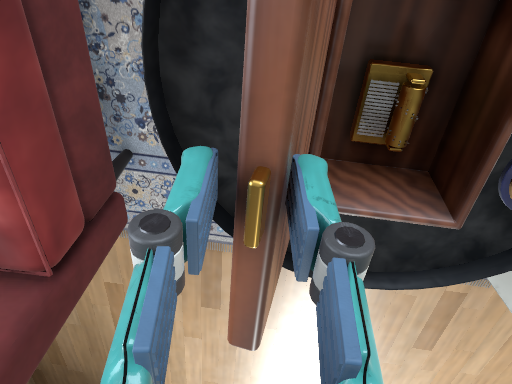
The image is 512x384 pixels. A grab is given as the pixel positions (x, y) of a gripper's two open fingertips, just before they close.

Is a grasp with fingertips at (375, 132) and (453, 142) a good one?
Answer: No

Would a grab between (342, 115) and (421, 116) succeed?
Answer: Yes

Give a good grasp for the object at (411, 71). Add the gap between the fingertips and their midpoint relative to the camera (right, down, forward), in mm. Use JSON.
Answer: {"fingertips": [[345, 99], [424, 110]], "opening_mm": 67, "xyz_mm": [110, -74, 310]}

